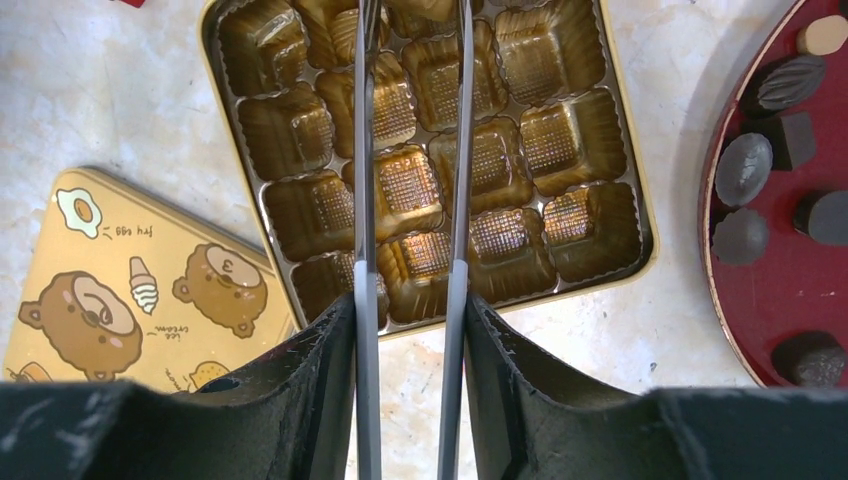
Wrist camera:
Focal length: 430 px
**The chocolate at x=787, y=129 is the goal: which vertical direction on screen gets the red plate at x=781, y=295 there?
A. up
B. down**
A

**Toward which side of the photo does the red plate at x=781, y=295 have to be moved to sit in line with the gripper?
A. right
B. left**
B

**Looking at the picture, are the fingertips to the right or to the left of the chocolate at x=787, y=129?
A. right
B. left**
B

